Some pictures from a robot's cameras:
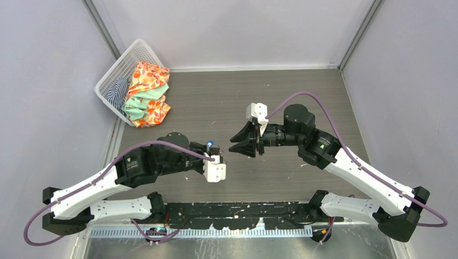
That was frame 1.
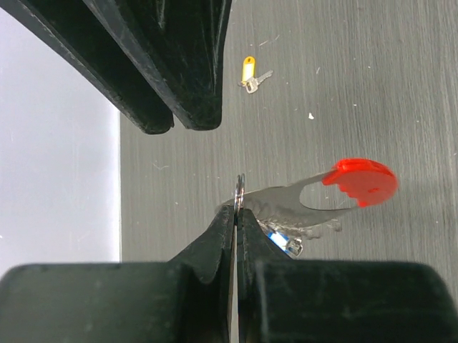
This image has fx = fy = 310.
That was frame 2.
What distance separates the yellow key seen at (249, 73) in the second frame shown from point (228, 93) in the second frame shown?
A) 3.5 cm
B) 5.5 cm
B)
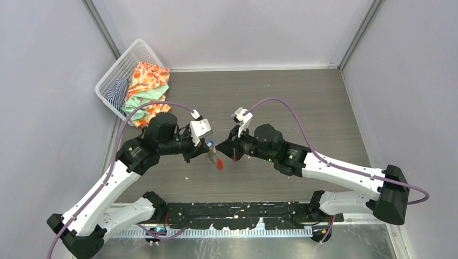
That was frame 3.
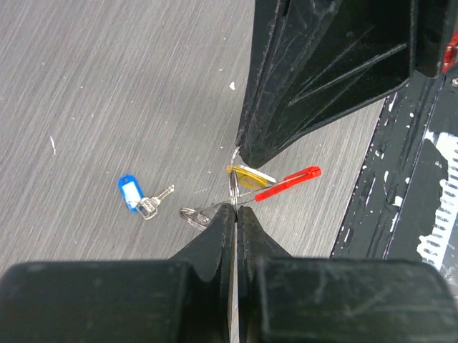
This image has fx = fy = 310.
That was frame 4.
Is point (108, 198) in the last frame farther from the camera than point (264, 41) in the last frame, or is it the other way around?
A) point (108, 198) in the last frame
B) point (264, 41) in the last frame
A)
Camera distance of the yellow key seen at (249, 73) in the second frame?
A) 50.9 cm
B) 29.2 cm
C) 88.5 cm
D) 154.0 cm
A)
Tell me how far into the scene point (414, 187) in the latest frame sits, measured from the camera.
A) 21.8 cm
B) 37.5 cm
B)
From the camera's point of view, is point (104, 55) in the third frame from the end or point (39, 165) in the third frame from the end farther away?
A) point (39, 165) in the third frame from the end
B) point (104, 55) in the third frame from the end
A)
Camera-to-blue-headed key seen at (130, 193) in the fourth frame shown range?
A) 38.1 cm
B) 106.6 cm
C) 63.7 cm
A)
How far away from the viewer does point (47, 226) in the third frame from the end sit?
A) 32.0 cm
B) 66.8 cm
B)
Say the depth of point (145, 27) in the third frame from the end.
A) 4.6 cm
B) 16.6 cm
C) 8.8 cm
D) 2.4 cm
C)
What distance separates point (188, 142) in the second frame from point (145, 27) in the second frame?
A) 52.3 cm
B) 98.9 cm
A)
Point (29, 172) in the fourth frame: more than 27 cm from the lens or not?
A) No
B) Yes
B)
